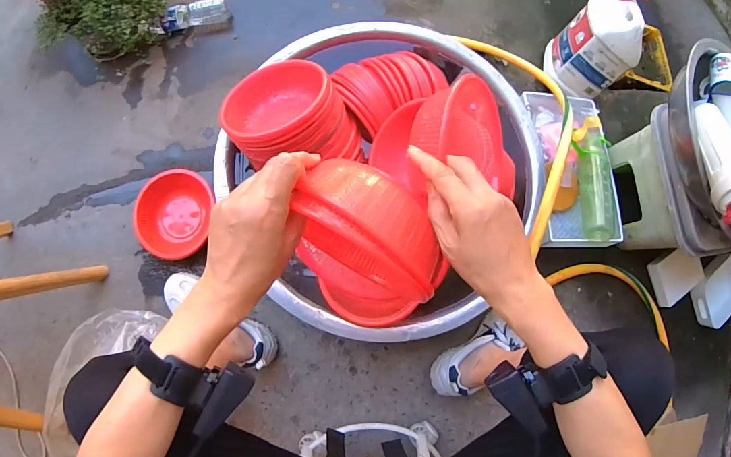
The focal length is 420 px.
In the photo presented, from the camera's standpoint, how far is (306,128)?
1.869 feet

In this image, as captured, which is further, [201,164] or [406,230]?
[201,164]

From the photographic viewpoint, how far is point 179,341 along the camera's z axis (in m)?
0.290

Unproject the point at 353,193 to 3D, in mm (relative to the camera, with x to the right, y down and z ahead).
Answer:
(-9, -27, 324)

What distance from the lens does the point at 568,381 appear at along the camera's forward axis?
0.936 ft

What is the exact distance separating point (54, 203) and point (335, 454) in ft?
2.717

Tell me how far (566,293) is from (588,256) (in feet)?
0.304

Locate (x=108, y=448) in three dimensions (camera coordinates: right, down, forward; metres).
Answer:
(-0.199, 0.165, 0.241)

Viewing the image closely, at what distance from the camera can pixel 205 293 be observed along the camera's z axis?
313mm

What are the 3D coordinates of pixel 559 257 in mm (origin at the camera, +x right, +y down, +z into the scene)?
(396, 48, 778)

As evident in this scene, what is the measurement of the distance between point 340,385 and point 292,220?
1.721 feet

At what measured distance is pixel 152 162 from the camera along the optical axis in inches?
31.06

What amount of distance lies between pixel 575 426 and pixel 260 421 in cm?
63.0

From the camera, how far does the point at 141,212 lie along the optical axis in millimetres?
741

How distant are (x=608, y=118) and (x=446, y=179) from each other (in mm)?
796

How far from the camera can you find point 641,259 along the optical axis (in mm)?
796

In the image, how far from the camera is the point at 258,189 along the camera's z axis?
1.006 ft

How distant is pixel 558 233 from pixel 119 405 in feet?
2.458

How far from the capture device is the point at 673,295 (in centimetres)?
77.4
